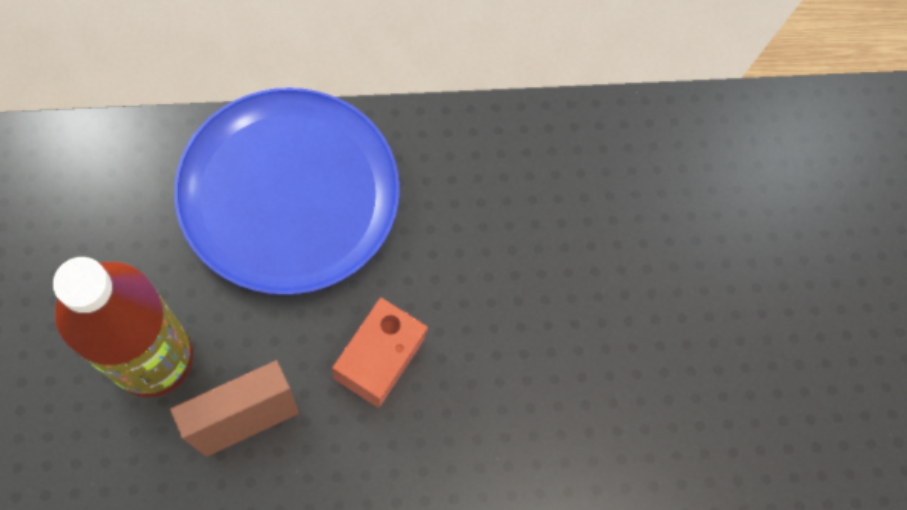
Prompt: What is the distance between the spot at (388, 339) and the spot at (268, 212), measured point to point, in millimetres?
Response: 155

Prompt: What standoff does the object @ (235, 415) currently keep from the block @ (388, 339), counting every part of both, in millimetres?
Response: 36

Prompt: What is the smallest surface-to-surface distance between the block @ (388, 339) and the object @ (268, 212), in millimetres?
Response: 34

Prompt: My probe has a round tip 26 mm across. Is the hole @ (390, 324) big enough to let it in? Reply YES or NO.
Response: NO

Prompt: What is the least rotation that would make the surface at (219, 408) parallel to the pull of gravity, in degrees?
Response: 89

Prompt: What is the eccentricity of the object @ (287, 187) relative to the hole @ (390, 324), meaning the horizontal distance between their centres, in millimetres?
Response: 147

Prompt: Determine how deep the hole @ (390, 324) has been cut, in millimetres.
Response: 17

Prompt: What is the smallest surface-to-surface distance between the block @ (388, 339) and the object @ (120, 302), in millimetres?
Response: 111

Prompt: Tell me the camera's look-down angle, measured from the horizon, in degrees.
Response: 69

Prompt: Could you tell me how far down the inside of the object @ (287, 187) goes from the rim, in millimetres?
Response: 13

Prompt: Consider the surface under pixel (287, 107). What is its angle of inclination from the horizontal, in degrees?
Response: 29

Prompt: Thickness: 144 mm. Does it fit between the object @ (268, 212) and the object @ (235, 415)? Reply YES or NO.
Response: NO

